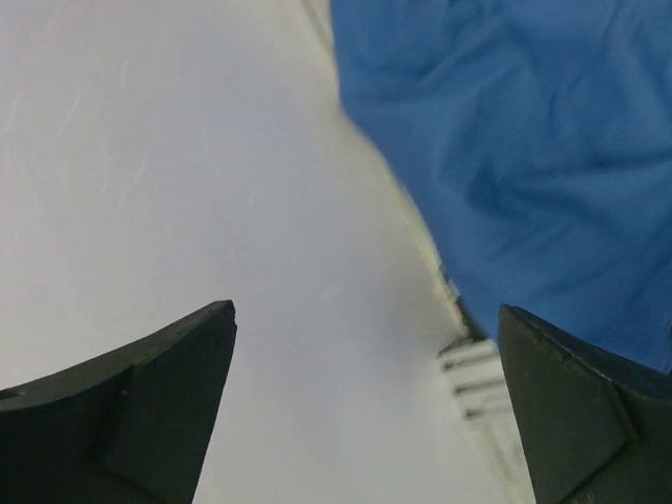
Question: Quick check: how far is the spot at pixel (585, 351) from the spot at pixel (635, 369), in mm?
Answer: My estimate is 11 mm.

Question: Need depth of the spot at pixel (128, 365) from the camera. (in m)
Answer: It's about 0.092 m away.

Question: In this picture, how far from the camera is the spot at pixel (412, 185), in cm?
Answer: Estimated at 47.2 cm.

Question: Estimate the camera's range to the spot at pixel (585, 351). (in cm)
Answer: I'd estimate 9.5 cm.

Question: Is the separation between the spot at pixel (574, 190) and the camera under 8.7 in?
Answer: no

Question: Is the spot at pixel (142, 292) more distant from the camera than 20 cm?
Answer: yes

